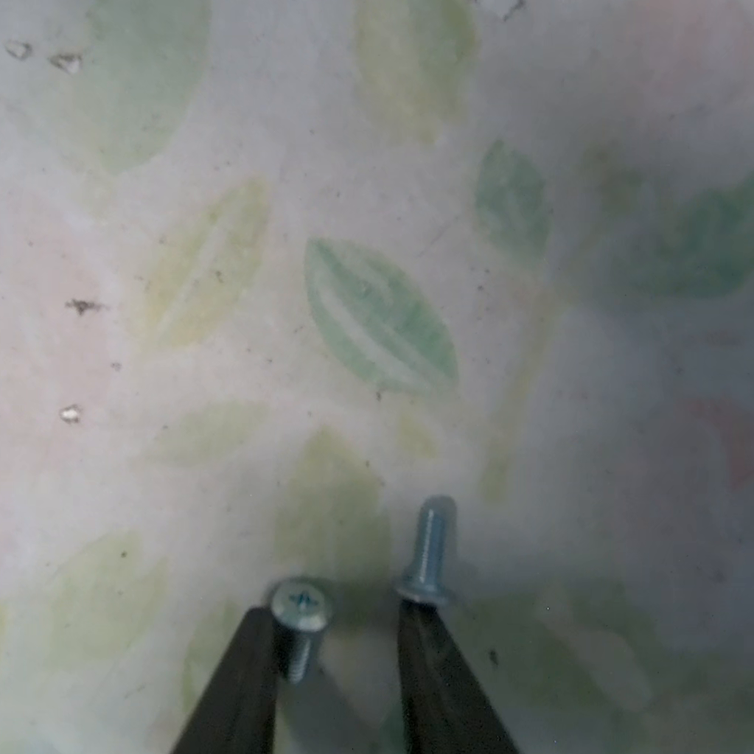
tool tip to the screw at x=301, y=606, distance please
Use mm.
The screw at x=301, y=606 is 5 mm away.

